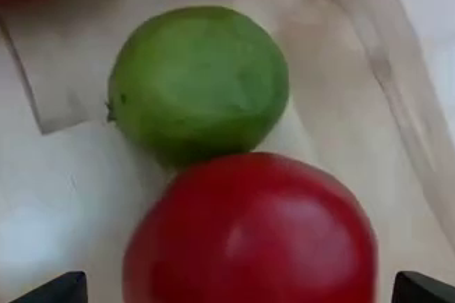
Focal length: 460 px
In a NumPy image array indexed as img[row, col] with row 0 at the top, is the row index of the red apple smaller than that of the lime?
no
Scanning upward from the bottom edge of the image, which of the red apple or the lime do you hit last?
the lime
